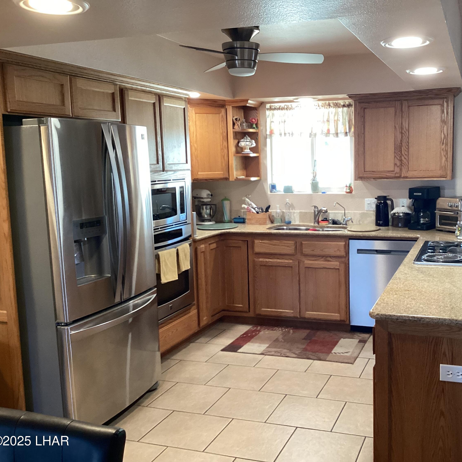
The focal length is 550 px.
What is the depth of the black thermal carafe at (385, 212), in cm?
516.9
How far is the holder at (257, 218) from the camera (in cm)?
550.7
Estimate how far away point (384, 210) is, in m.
5.11
